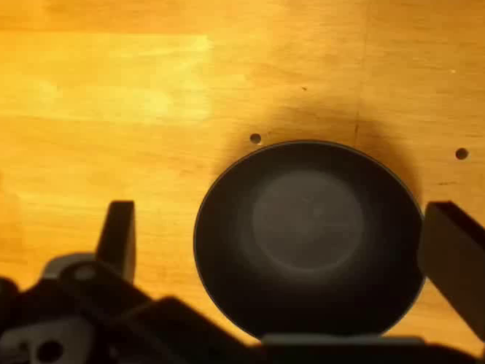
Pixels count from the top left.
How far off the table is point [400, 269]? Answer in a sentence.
Relative to the table, the height of point [400, 269] is 4.5 cm.
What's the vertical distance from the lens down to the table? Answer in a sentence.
The camera is 45.8 cm above the table.
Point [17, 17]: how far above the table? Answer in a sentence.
Relative to the table, the height of point [17, 17] is 0.0 cm.
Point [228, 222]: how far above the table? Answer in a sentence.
Relative to the table, the height of point [228, 222] is 2.8 cm.
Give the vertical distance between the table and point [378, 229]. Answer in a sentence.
Point [378, 229] is 1.6 cm above the table.
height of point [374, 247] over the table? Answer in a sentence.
Measured up from the table, point [374, 247] is at 1.7 cm.
